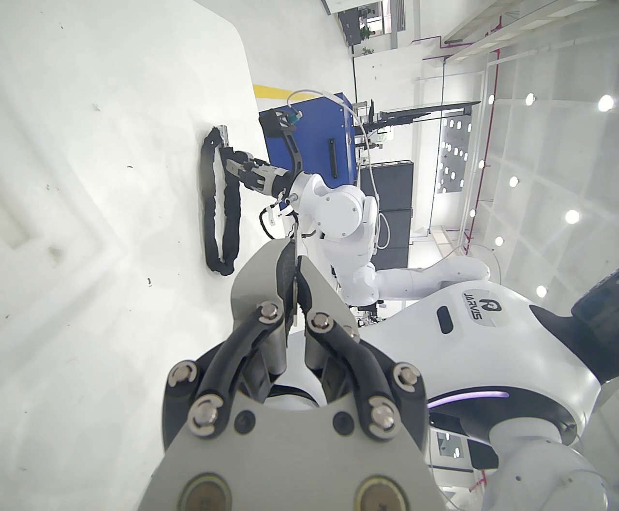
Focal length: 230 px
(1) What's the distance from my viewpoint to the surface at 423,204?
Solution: Close to 6324 millimetres.
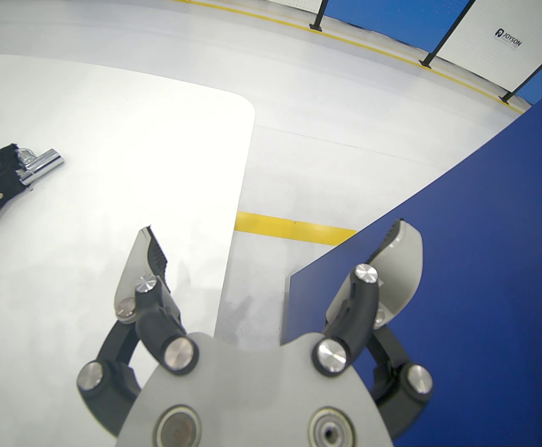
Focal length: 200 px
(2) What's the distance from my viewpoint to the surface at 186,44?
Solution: Close to 1574 millimetres.
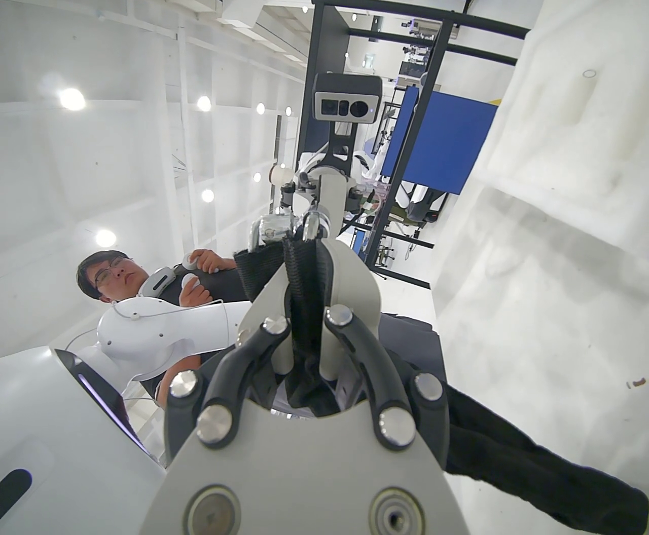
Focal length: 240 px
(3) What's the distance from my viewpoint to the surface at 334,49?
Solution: Close to 751 millimetres.
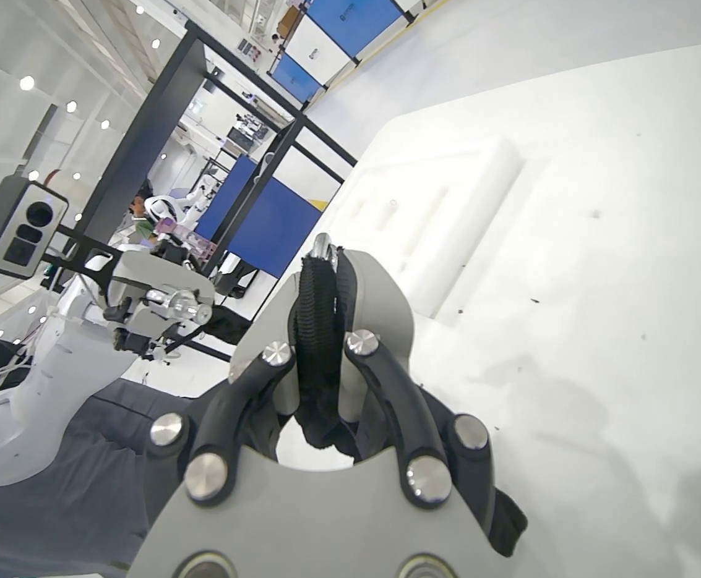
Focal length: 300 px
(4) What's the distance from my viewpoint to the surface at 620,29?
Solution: Close to 1037 millimetres.
